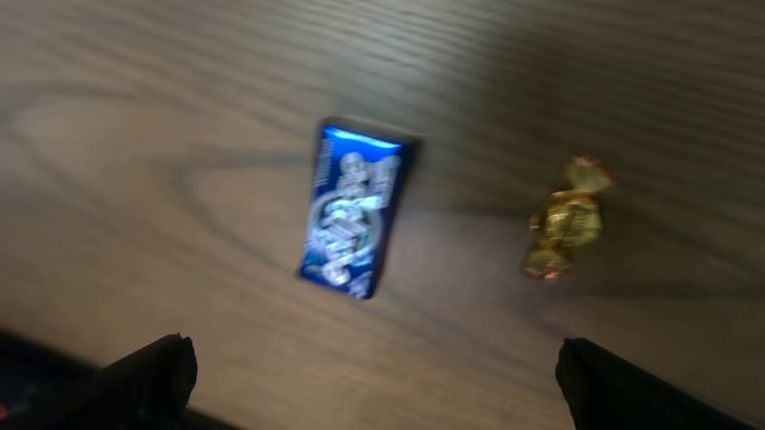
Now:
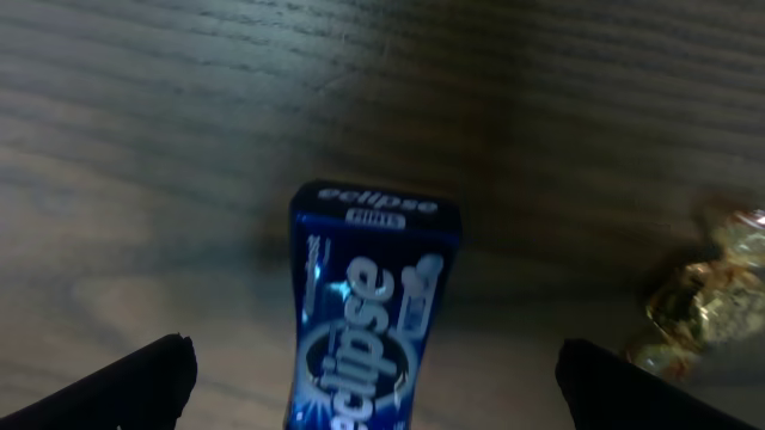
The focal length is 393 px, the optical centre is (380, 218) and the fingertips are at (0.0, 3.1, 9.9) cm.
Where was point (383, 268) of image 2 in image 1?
[363, 160]
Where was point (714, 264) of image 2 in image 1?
[568, 191]
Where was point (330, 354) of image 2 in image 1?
[326, 214]
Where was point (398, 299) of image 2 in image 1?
[371, 181]
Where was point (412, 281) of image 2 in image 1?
[381, 170]
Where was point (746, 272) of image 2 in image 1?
[585, 197]
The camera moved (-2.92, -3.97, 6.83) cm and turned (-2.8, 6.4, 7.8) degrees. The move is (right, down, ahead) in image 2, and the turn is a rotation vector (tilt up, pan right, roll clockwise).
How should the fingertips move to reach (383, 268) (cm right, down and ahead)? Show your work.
Match in image 1: (363, 160)
Lens distortion: small
With the camera's turn undone = (363, 160) rotated by (2.8, -6.4, -7.8) degrees = (309, 145)
Shift in y = 145 - 268 = -123 px
Pixels from centre = 145 - 218 = -73 px
Depth = (focal length * move down - pixels from centre * move ahead) / shift = (393 * (-3.97) - (-73) * 6.83) / (-123) = (-1560.21 - (-498.59)) / (-123) = -1061.62 / (-123) = 8.6 cm
Right of the camera = (x - centre x) * depth / focal length = (383 - 380) * 8.6 / 393 = 0.1 cm
Down from the camera = (y - centre y) * depth / focal length = (268 - 218) * 8.6 / 393 = 1.1 cm
From the fingertips = (right, down, depth) - fingertips = (0.1, 1.1, 8.6) - (0.0, 3.1, 9.9) = (0.1, -2.0, -1.3) cm
Would closing now pinch that exact spot? no
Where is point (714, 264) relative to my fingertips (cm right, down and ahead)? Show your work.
Match in image 1: (568, 191)
Lens distortion: small
With the camera's turn undone = (568, 191) rotated by (2.8, -6.4, -7.8) degrees = (511, 152)
Shift in x = 511 - 714 = -203 px
Pixels from centre = 511 - 380 = 131 px
Depth = (focal length * move right - pixels from centre * move ahead) / shift = (393 * (-2.92) - 131 * 6.83) / (-203) = (-1147.56 - 894.73) / (-203) = -2042.29 / (-203) = 10.1 cm
Right of the camera = (x - centre x) * depth / focal length = (714 - 380) * 10.1 / 393 = 8.6 cm
Down from the camera = (y - centre y) * depth / focal length = (264 - 218) * 10.1 / 393 = 1.2 cm
From the fingertips = (right, down, depth) - fingertips = (8.6, 1.2, 10.1) - (0.0, 3.1, 9.9) = (8.6, -1.9, 0.2) cm
Would closing now pinch that exact spot? no
